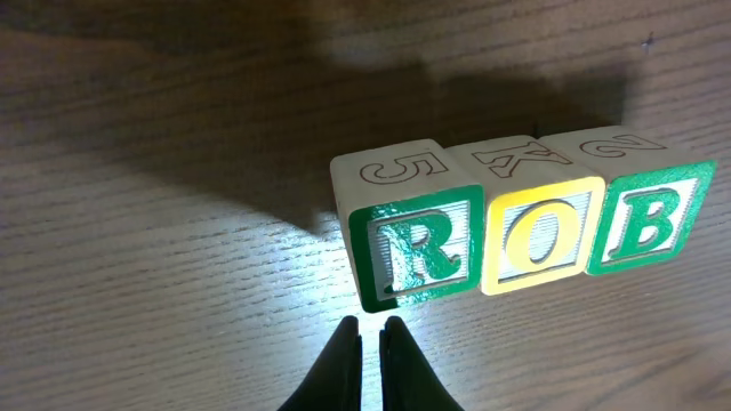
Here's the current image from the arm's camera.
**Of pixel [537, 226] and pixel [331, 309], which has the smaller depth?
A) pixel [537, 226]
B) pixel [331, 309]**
A) pixel [537, 226]

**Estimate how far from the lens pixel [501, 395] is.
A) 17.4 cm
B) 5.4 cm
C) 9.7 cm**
A) 17.4 cm

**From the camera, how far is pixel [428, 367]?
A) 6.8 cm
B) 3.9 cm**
A) 6.8 cm

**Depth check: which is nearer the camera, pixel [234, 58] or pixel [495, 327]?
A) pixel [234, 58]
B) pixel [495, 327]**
A) pixel [234, 58]

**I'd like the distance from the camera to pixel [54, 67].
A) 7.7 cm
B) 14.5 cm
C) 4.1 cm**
A) 7.7 cm

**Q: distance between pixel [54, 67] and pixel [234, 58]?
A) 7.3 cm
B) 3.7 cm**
B) 3.7 cm

